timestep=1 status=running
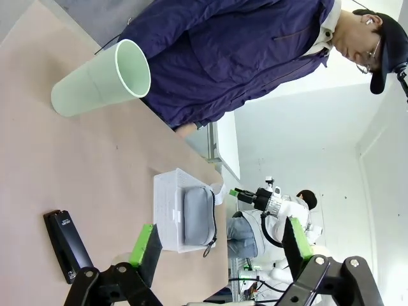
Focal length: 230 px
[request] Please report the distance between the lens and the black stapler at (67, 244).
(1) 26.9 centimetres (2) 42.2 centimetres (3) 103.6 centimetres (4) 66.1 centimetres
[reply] (1)
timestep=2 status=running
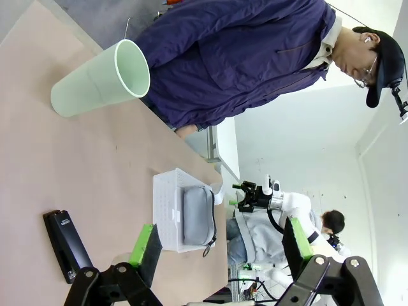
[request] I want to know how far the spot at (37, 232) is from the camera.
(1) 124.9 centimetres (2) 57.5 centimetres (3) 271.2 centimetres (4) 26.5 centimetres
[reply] (4)
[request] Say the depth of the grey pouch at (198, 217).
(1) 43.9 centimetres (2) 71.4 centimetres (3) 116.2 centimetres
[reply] (2)
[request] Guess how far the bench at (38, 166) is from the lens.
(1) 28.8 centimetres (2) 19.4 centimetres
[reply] (1)
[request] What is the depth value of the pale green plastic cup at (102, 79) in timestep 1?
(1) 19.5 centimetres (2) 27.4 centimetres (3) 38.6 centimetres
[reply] (2)
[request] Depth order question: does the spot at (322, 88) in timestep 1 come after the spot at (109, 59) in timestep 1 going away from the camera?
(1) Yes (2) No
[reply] (1)
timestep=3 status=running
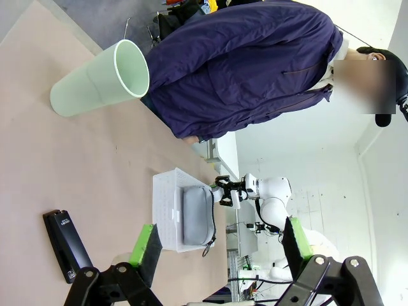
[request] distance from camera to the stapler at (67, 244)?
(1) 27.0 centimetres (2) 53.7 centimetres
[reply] (1)
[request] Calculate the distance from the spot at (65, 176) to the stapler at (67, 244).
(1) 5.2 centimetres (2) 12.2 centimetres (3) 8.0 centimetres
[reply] (2)
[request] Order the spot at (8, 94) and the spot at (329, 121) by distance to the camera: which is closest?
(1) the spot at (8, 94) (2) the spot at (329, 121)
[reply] (1)
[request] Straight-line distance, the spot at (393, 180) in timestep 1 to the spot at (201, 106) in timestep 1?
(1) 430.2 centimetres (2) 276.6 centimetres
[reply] (2)
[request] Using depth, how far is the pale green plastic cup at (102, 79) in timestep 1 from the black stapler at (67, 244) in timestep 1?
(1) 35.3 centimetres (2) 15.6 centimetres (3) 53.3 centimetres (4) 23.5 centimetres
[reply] (4)
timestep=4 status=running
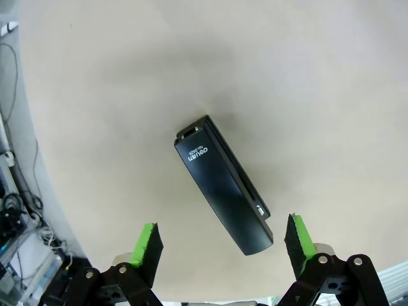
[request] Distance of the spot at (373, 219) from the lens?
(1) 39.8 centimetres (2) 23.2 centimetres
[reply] (2)
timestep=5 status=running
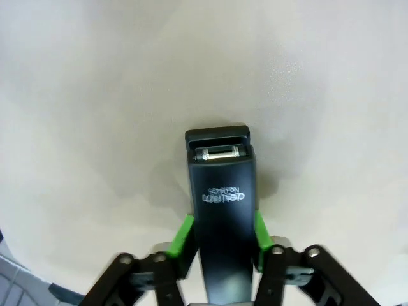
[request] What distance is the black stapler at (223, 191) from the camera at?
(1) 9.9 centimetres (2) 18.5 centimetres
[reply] (1)
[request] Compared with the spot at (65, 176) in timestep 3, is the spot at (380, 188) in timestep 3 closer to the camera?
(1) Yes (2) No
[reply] (2)
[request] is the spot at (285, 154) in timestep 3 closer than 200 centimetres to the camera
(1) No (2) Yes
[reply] (1)
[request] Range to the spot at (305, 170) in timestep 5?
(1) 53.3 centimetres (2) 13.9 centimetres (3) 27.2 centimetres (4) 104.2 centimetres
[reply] (2)
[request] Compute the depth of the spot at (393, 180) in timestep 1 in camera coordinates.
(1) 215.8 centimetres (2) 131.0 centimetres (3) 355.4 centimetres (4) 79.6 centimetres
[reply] (1)
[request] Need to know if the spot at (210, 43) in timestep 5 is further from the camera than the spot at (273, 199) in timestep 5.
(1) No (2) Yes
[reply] (1)
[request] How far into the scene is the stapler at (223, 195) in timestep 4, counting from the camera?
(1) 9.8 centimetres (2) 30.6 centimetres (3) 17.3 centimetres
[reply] (3)
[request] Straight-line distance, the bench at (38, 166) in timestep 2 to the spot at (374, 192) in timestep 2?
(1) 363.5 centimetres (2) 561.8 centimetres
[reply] (1)
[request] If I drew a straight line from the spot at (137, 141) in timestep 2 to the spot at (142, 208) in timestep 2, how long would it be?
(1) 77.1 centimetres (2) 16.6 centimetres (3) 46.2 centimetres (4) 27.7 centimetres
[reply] (2)
